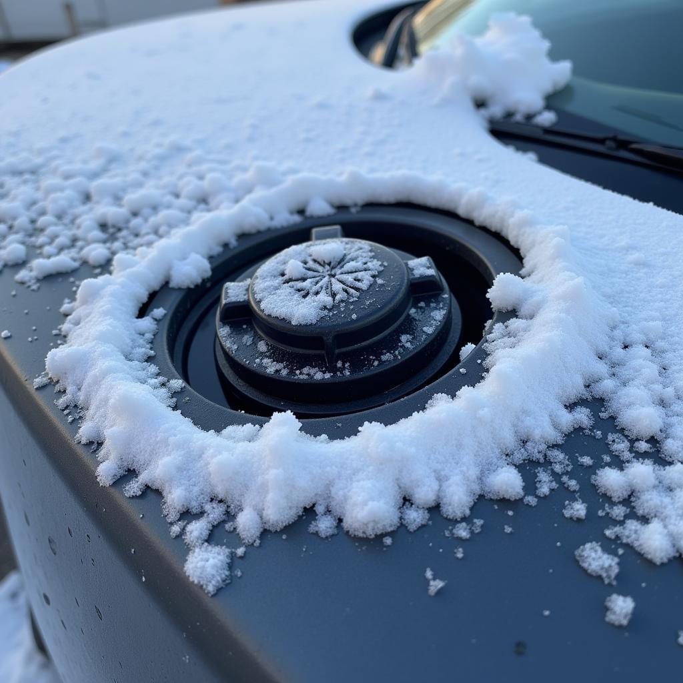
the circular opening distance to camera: 44 centimetres
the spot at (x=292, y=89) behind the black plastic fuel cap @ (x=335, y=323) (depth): 22 centimetres
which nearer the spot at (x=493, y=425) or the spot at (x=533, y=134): the spot at (x=493, y=425)
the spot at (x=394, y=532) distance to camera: 30 centimetres
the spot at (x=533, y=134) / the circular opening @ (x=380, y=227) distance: 11 centimetres
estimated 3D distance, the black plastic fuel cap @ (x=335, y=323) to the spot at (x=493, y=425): 7 centimetres
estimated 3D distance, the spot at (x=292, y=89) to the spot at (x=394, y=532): 34 centimetres
